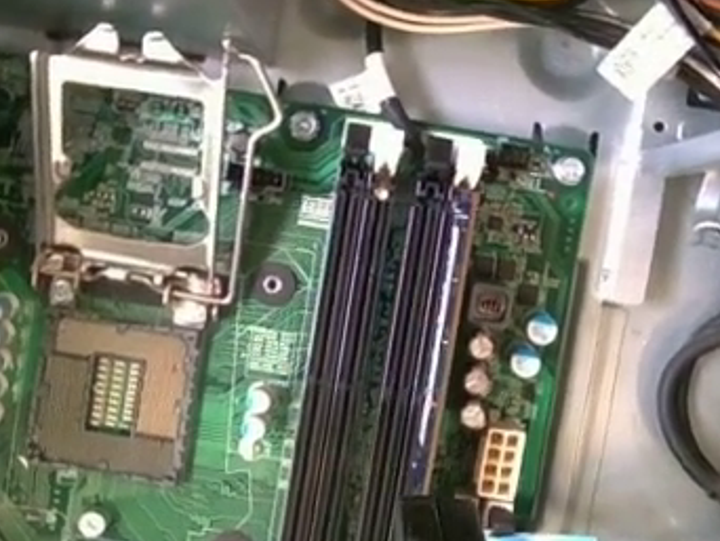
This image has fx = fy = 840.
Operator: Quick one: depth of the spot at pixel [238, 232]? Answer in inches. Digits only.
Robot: 8.4
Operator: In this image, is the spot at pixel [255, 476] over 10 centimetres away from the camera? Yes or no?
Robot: yes
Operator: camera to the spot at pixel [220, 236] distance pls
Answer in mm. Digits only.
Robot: 223
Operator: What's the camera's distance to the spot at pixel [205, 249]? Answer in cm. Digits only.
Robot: 21.9
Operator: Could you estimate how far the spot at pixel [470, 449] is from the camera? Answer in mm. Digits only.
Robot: 222
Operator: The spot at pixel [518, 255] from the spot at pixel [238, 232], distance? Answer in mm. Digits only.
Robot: 75
